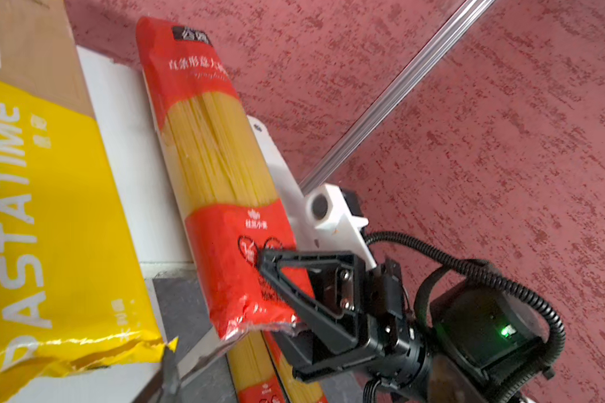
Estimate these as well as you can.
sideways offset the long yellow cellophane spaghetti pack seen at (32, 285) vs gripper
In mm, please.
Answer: For the fingers to line up with the long yellow cellophane spaghetti pack seen at (32, 285), the hand should shift 104 mm to the left.
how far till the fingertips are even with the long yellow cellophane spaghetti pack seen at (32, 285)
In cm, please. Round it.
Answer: The gripper's remaining advance to be level with the long yellow cellophane spaghetti pack seen at (32, 285) is 5 cm.
